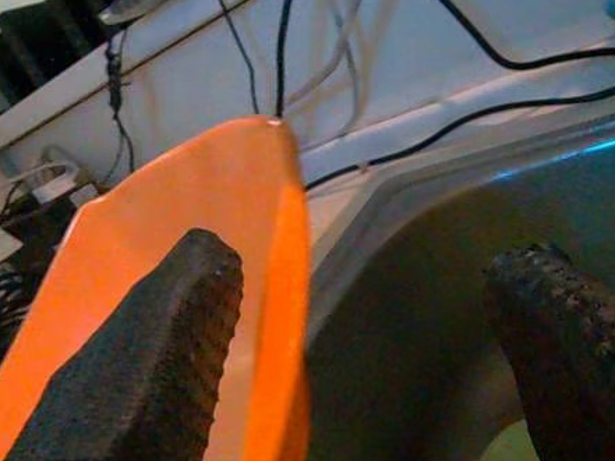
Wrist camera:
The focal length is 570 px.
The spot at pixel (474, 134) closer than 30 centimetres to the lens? no
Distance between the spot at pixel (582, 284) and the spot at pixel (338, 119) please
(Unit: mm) 501 millimetres or so.
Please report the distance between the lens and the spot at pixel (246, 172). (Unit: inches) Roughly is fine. Roughly 7 inches from the viewpoint.
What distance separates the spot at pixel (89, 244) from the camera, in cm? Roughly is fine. 25 centimetres.
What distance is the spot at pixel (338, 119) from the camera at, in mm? 563 millimetres, roughly.
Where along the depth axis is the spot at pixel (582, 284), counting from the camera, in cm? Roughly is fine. Depth: 8 centimetres.
